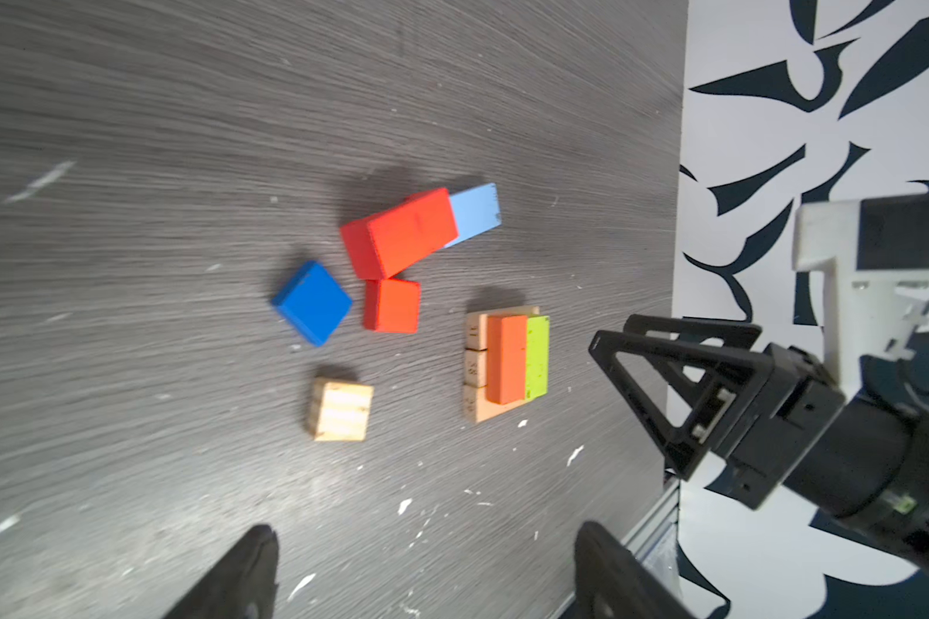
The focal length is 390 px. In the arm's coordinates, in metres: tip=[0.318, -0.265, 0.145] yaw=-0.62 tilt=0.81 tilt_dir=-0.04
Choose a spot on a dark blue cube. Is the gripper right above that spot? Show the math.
Dark blue cube: at (312, 301)
Where the gripper would land: (240, 422)
Gap right in the picture ≈ 0.031 m
Gap up in the picture ≈ 0.055 m
Picture right, in the arm's axes = (cos(yaw), sin(yaw)) = (cos(-0.62), sin(-0.62)) = (0.814, -0.581)
Picture up, in the arm's axes = (-sin(yaw), cos(yaw)) = (0.581, 0.814)
Move = gap right × picture right + gap up × picture up = 0.031 × (0.814, -0.581) + 0.055 × (0.581, 0.814) = (0.057, 0.027) m
New position = tip + move = (0.318, -0.265) + (0.057, 0.027) = (0.375, -0.238) m
Distance to move = √(0.057² + 0.027²) = 0.063 m
Lined up (within 0.02 m)? 0.063 ≥ 0.02, so no
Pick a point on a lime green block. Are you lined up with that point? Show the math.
Lime green block: at (538, 322)
Where the gripper would land: (240, 422)
Gap right in the picture ≈ 0.211 m
Gap up in the picture ≈ 0.038 m
Picture right, in the arm's axes = (cos(yaw), sin(yaw)) = (cos(-0.62), sin(-0.62)) = (0.814, -0.581)
Picture up, in the arm's axes = (-sin(yaw), cos(yaw)) = (0.581, 0.814)
Move = gap right × picture right + gap up × picture up = 0.211 × (0.814, -0.581) + 0.038 × (0.581, 0.814) = (0.194, -0.092) m
New position = tip + move = (0.318, -0.265) + (0.194, -0.092) = (0.512, -0.357) m
Distance to move = √(0.194² + (-0.092)²) = 0.215 m
Lined up (within 0.02 m)? 0.215 ≥ 0.02, so no
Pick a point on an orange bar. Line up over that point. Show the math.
Orange bar: at (503, 327)
Where the gripper would land: (240, 422)
Gap right in the picture ≈ 0.167 m
Gap up in the picture ≈ 0.036 m
Picture right, in the arm's axes = (cos(yaw), sin(yaw)) = (cos(-0.62), sin(-0.62)) = (0.814, -0.581)
Picture up, in the arm's axes = (-sin(yaw), cos(yaw)) = (0.581, 0.814)
Move = gap right × picture right + gap up × picture up = 0.167 × (0.814, -0.581) + 0.036 × (0.581, 0.814) = (0.157, -0.068) m
New position = tip + move = (0.318, -0.265) + (0.157, -0.068) = (0.475, -0.333) m
Distance to move = √(0.157² + (-0.068)²) = 0.171 m
Lined up before moving (within 0.02 m)? 0.171 ≥ 0.02, so no
